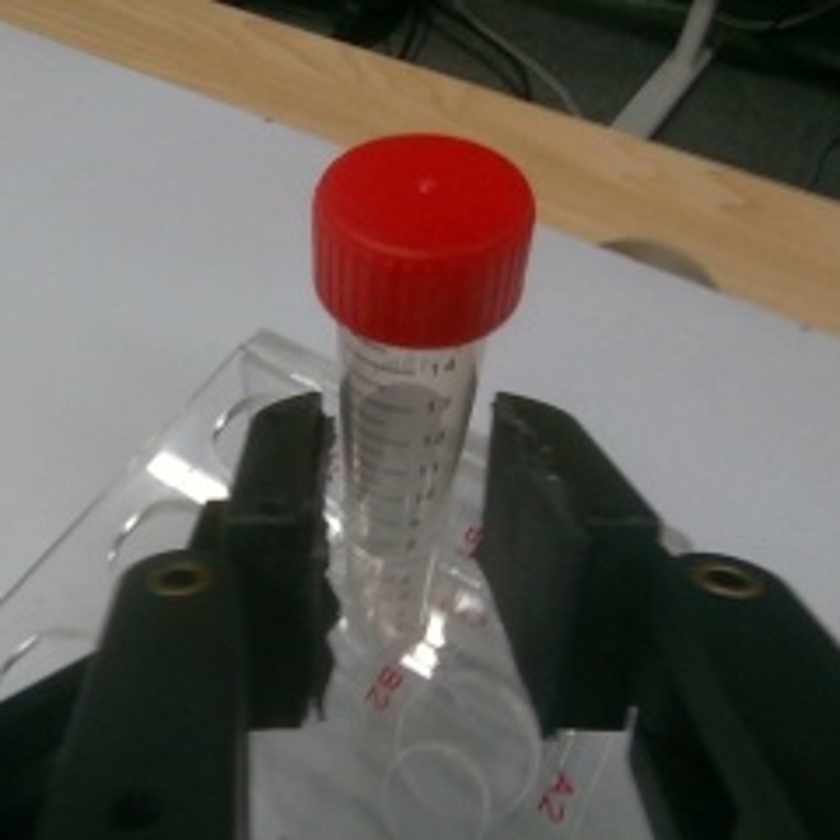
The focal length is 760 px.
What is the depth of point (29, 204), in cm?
26.7
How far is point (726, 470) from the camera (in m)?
0.201
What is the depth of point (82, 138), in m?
0.290
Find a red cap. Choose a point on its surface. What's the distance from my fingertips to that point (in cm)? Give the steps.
Where the fingertips would meet: at (391, 463), depth ≈ 11.2 cm
Red cap: at (421, 208), depth ≈ 5.7 cm
Ahead = object depth - fingertip depth = 5.7 - 11.2 = -5.5 cm
Right of the fingertips ≈ -0.2 cm
Down from the fingertips ≈ -2.2 cm
Distance = √(ahead² + right² + down²) = √((-5.5)² + (-0.2)² + (-2.2)²) = 5.9 cm
